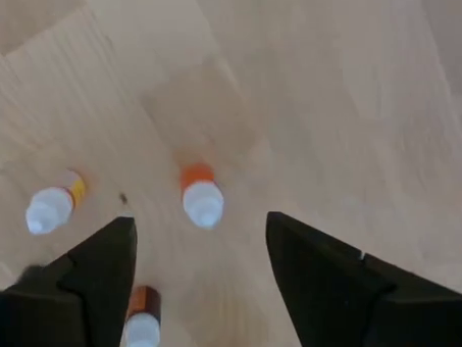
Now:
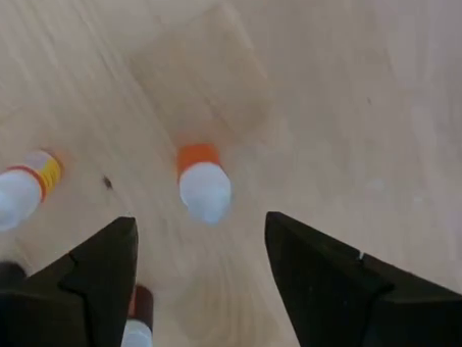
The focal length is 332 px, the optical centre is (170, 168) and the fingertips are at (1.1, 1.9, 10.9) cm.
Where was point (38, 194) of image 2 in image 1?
[70, 206]
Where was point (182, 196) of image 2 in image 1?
[185, 209]
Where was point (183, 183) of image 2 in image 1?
[185, 198]
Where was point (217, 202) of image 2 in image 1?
[214, 214]
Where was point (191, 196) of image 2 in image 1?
[192, 209]
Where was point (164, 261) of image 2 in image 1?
[170, 264]
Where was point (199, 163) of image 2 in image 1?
[199, 181]
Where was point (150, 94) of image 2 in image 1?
[159, 126]
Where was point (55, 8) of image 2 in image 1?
[86, 61]
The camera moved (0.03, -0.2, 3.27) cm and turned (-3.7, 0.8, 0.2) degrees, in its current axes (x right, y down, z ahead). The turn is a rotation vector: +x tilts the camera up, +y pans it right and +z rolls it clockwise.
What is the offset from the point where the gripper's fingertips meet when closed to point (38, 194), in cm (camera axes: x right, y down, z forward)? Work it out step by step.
Match in image 1: (70, 206)
Lens distortion: small
Corrected for the turn = (70, 206) rotated by (3.7, -0.8, -0.2) degrees = (66, 185)
Shift in x = 66 - 38 = 28 px
Pixels from centre = 66 - 170 = -104 px
Depth = (focal length * move right - pixels from centre * move ahead) / shift = (332 * 0.03 - (-104) * 3.27) / 28 = (9.96 - (-340.08)) / 28 = 350.04 / 28 = 12.5 cm
Right of the camera = (x - centre x) * depth / focal length = (38 - 170) * 12.5 / 332 = -5.0 cm
Down from the camera = (y - centre y) * depth / focal length = (194 - 168) * 12.5 / 332 = 1.0 cm
Offset = (right, down, depth) - fingertips = (-5.0, 1.0, 12.5) - (1.1, 1.9, 10.9) = (-6.1, -0.9, 1.6) cm
Is that point where the fingertips would close? no
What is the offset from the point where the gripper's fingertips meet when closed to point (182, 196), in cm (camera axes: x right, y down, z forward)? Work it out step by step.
Match in image 1: (185, 209)
Lens distortion: small
Corrected for the turn = (185, 209) rotated by (3.7, -0.8, -0.2) degrees = (180, 187)
Shift in y = 187 - 196 = -9 px, too small to triangulate
Depth ~ 11.7 cm
Right of the camera = (x - centre x) * depth / focal length = (182 - 170) * 11.7 / 332 = 0.4 cm
Down from the camera = (y - centre y) * depth / focal length = (196 - 168) * 11.7 / 332 = 1.0 cm
Offset = (right, down, depth) - fingertips = (0.4, 1.0, 11.7) - (1.1, 1.9, 10.9) = (-0.7, -0.9, 0.8) cm
Is that point where the fingertips would close? maybe
